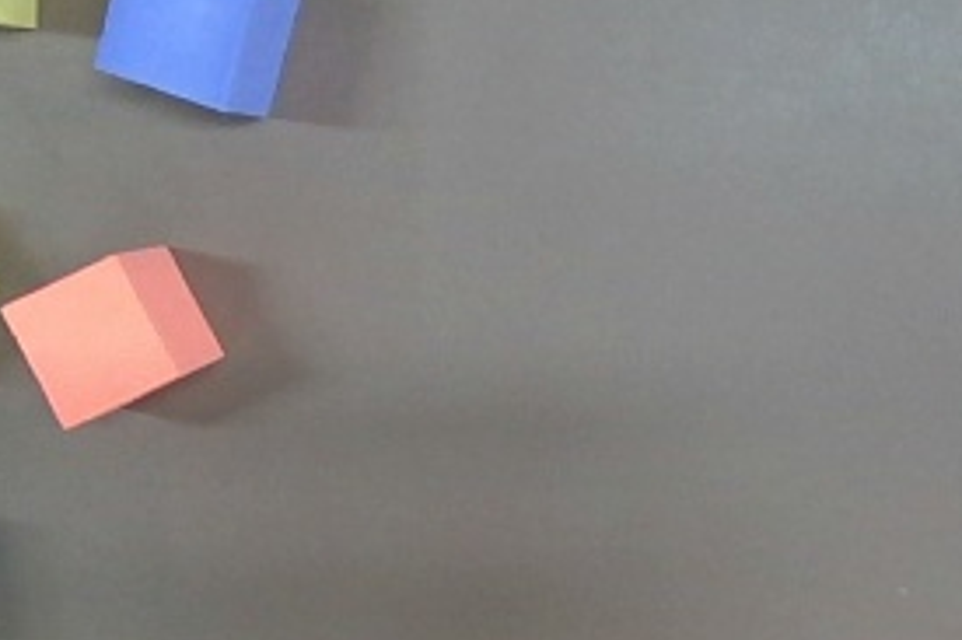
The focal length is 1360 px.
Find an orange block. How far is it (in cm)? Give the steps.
Position in the image: (117, 330)
Opposite edges: (31, 373), (191, 293)
Apparent span = √((191 - 31)² + (373 - 293)²) = 179 px
Real span ≈ 7.8 cm
Depth = focal length · real span / apparent span = 1360 · 7.8 / 179 = 59.3 cm
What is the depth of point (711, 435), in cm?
65.9
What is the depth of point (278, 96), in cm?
63.4
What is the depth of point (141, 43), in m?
0.57
